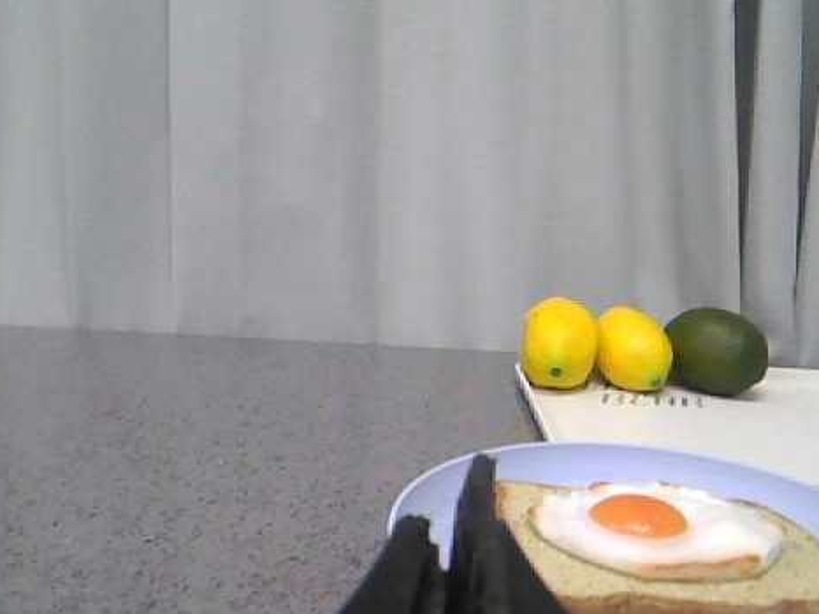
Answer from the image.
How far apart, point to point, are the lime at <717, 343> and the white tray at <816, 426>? About 9.4 cm.
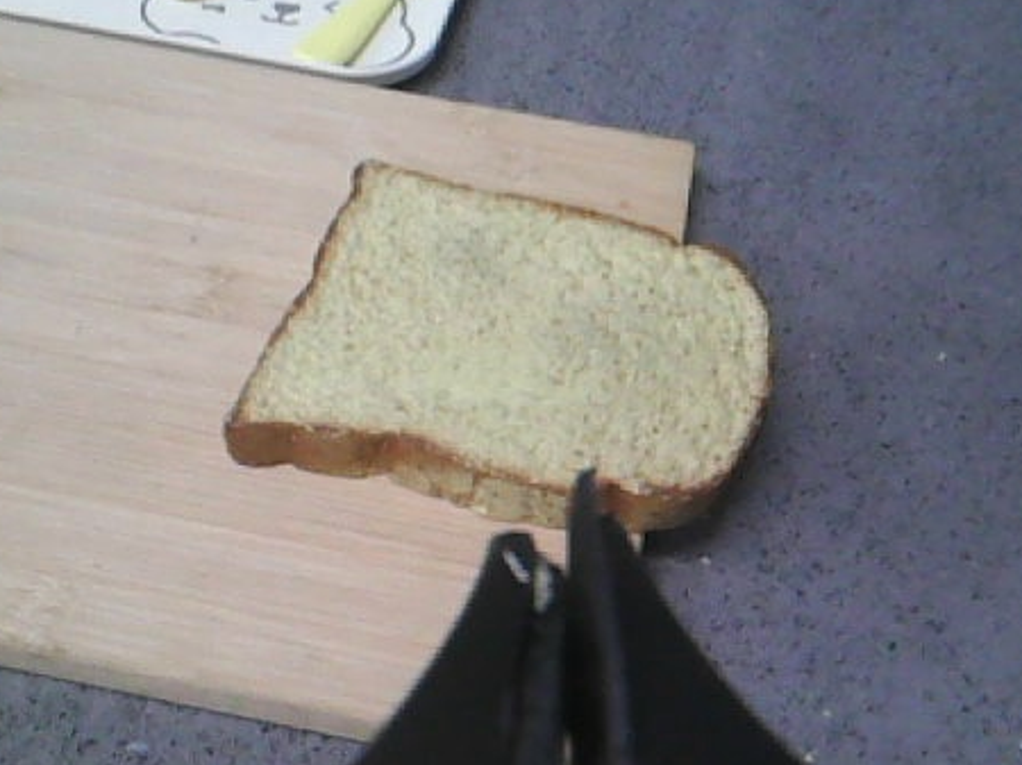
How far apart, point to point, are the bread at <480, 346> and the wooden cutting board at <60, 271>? About 13.7 cm.
